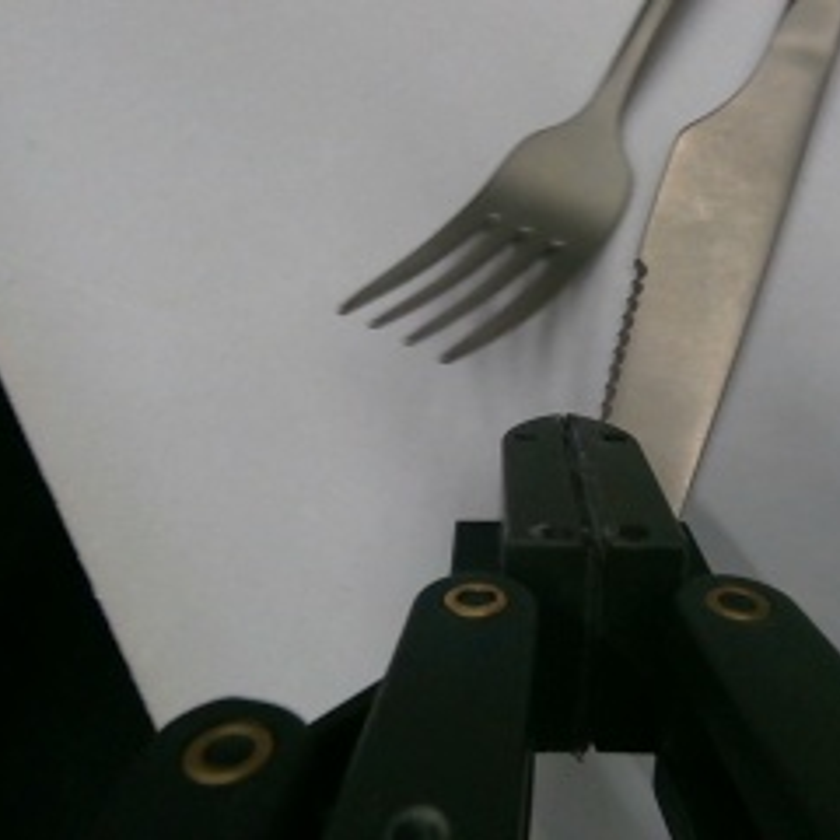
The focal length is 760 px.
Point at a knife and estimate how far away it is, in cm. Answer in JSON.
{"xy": [726, 187], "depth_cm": 12.5}
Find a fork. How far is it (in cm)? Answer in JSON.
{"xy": [526, 236], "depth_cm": 12.5}
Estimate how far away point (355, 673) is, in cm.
10.6
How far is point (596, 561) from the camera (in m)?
0.073
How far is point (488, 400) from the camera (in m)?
0.118
